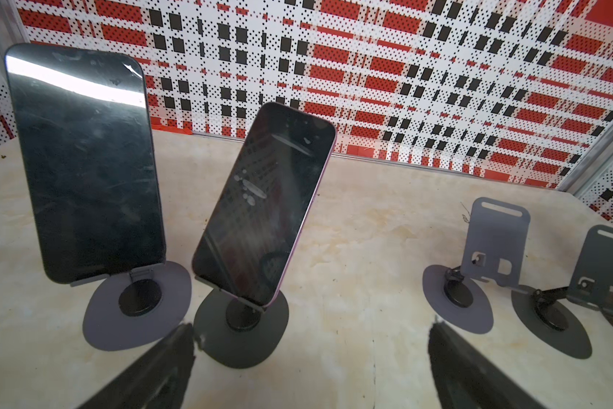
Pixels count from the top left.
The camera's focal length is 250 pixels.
Input: What would the purple-edged phone at pixel (259, 215) measure tip to tip, in centimeters?
Output: 14.5
Input: Tell me the width of the purple-edged phone at pixel (259, 215) in the real world. Report lengths in centimeters.
Output: 7.0
Input: Based on this photo, what's the distance between the purple-edged phone at pixel (259, 215) and the grey round-based stand at pixel (112, 331), in centimeters?
Output: 15.7
Input: Say the depth of the purple-edged phone at pixel (259, 215). Report lengths in centimeters.
Output: 19.4
Input: distance camera the purple-grey round-based stand at pixel (472, 317)
Report lengths in centimeters.
Output: 28.4
